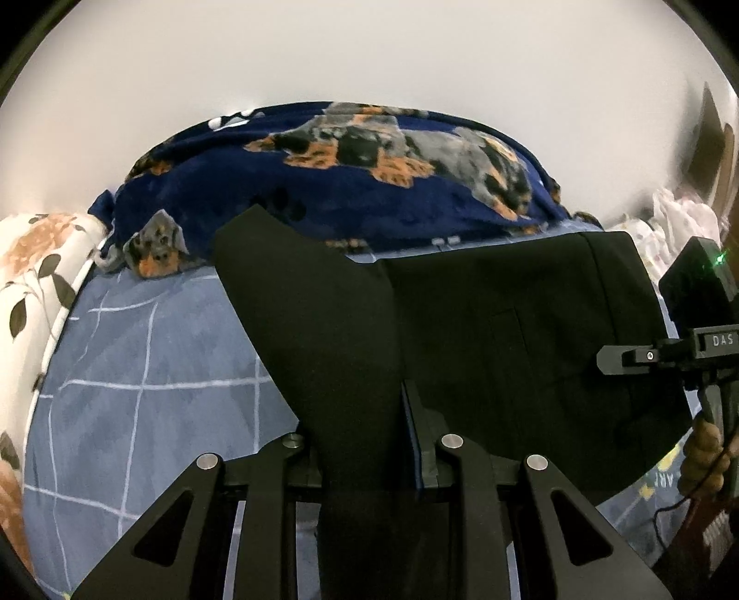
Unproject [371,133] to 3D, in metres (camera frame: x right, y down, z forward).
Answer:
(0.001, -0.240, 0.329)

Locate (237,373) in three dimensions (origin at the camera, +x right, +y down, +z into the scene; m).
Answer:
(-0.116, 0.053, 0.224)

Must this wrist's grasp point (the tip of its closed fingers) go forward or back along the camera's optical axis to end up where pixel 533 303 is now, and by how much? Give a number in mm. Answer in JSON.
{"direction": "forward", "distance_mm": 27}

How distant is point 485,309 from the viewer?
0.517 ft

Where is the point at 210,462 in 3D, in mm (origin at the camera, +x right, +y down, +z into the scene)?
(-46, 43, 64)

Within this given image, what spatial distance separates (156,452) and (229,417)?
0.08m

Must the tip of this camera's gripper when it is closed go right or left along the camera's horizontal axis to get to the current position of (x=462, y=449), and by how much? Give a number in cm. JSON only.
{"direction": "right", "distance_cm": 2.6}

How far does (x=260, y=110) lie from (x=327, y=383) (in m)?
0.43

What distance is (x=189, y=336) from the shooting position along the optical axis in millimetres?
239

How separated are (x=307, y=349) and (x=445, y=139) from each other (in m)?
0.39

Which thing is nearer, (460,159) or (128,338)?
(128,338)

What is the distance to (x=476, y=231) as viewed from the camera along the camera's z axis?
0.38 meters

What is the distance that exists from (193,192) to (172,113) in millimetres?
198

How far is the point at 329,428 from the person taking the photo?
0.09 metres

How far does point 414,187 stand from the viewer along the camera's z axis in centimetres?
31.5

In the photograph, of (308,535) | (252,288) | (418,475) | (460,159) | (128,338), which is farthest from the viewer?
(460,159)

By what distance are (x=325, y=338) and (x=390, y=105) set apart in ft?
1.49

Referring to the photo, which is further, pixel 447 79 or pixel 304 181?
pixel 447 79

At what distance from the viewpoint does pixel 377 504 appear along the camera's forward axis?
0.08 meters

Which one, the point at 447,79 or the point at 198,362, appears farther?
the point at 447,79

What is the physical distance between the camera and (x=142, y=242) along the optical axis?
264 millimetres

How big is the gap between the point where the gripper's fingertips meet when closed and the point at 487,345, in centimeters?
7.0

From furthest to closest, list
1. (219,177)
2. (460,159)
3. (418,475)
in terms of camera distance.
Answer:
1. (460,159)
2. (219,177)
3. (418,475)

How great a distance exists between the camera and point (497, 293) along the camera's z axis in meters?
0.16

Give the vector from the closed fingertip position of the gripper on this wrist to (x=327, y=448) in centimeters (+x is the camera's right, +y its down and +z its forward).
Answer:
(-1.4, 0.9, -4.7)

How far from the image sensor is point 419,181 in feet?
1.03

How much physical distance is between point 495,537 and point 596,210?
103.9cm
